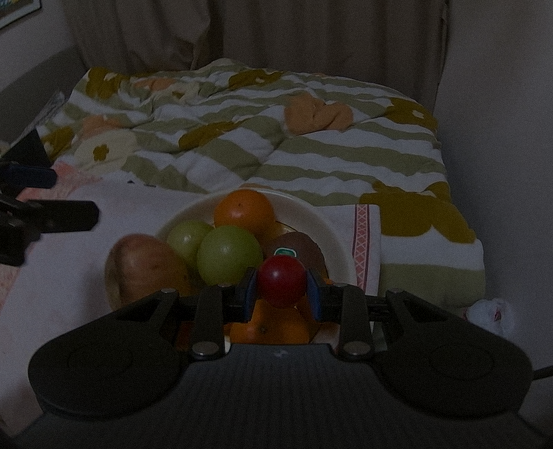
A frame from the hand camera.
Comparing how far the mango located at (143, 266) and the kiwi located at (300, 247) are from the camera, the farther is the kiwi.
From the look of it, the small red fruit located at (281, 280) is 130 mm from the camera.
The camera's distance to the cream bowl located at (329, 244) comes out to 238 mm.
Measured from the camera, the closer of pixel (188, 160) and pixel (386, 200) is pixel (386, 200).
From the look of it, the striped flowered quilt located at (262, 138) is 674 mm from the camera.
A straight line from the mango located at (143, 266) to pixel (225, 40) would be 1349 mm long.
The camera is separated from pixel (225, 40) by 1103 mm.
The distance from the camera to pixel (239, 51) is 1160 mm.
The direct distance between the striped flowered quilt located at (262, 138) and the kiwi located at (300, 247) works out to 519 mm.
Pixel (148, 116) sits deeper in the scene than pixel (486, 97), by 300 mm.
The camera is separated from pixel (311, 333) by 180 mm.
